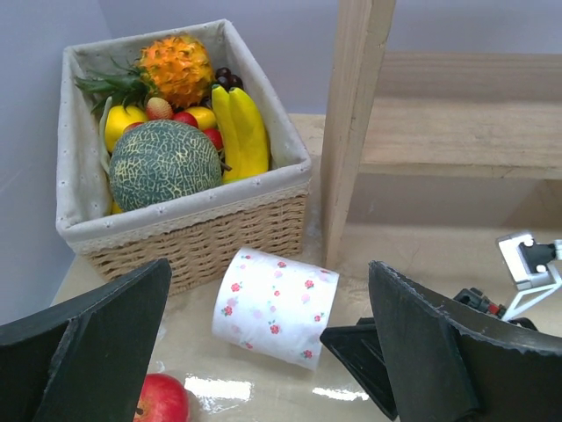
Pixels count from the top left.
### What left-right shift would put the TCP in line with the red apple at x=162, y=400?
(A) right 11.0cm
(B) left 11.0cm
B

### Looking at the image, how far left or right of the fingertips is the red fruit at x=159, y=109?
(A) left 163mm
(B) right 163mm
A

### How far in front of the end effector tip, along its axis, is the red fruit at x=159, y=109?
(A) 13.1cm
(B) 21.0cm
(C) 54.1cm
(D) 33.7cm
D

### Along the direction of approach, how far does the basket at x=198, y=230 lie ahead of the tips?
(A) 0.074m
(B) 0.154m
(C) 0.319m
B

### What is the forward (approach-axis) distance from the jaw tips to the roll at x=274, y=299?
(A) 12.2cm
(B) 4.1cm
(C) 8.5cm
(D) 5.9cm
C

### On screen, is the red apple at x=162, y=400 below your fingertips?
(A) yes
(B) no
A

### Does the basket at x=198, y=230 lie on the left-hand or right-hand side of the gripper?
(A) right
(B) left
B

